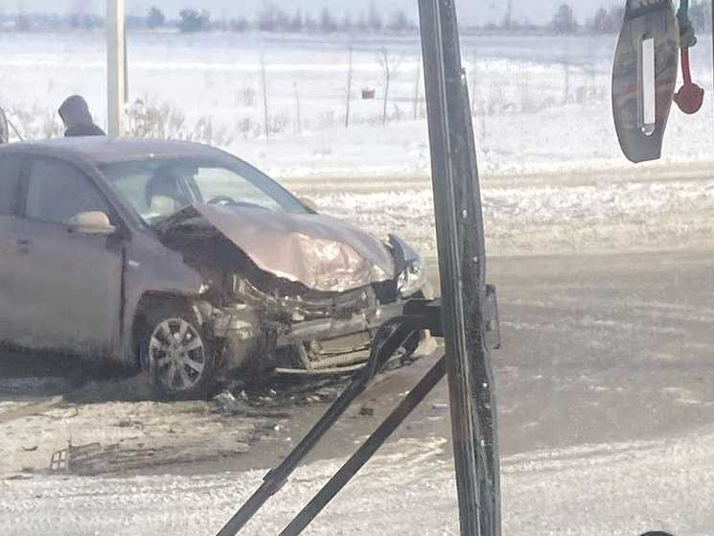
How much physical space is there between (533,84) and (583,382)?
4.17 ft

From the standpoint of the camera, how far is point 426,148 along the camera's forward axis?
2350 mm

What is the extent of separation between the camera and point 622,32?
2267 mm

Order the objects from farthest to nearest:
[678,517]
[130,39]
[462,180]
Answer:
[678,517]
[130,39]
[462,180]

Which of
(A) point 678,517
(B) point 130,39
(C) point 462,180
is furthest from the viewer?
(A) point 678,517

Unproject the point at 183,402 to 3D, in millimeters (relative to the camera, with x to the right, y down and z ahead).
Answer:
(-475, 368, 3176)

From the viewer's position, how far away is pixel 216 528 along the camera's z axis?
121 inches

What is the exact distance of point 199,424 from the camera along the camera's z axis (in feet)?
11.0

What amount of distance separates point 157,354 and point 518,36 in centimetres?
144

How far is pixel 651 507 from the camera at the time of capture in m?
3.27

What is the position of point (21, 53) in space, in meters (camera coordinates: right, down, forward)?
(-0.73, -0.47, 2.51)

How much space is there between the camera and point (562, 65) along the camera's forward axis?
7.92 ft

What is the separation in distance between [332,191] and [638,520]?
1241 millimetres

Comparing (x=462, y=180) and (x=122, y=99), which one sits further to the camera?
(x=122, y=99)

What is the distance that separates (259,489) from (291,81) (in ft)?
2.98

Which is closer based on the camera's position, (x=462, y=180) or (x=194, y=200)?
(x=462, y=180)

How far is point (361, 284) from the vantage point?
284 cm

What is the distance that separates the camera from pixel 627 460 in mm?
3400

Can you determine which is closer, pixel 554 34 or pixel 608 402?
pixel 554 34

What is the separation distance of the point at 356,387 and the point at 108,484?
47.9 inches

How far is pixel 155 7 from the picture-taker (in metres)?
2.53

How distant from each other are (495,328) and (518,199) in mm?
682

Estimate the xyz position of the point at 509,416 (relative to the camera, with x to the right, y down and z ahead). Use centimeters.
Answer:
(39, 38, 294)
